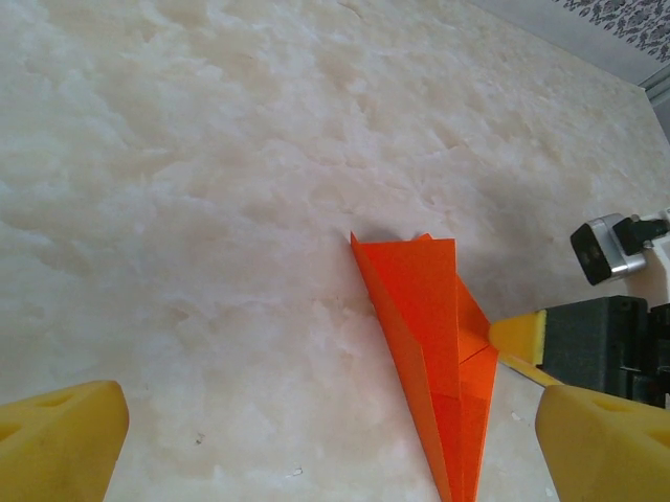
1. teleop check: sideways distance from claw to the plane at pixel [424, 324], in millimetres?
right by 60 mm
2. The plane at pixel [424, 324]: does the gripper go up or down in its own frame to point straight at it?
down
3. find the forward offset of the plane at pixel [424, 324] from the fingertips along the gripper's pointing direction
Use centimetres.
about 14.8 cm
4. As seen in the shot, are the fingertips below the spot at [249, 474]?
no
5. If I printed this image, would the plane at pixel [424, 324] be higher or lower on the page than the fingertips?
higher
